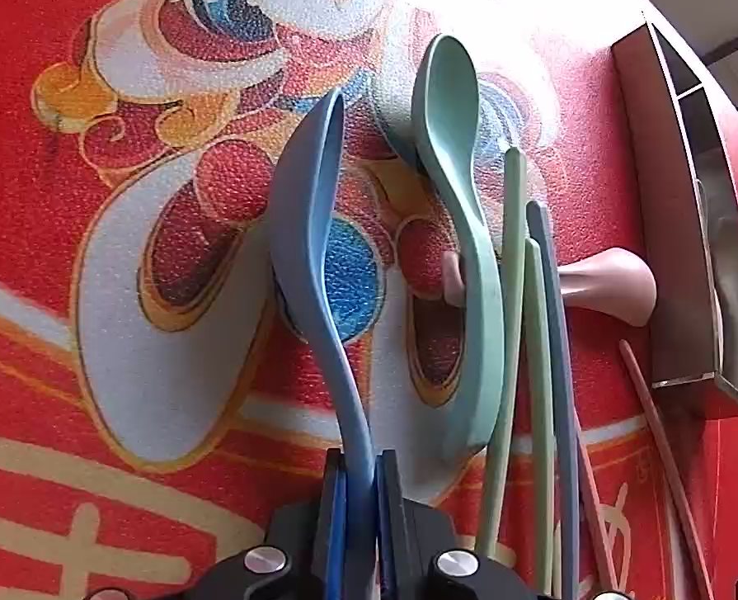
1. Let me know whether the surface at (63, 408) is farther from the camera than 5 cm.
Yes
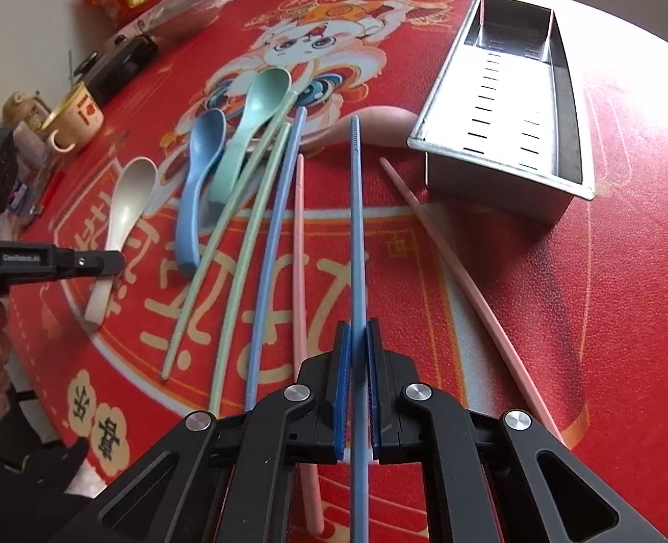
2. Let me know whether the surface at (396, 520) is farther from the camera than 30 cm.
No
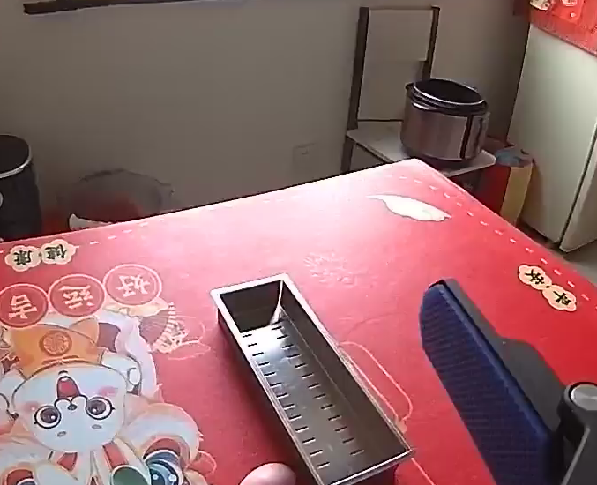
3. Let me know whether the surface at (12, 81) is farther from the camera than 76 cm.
Yes
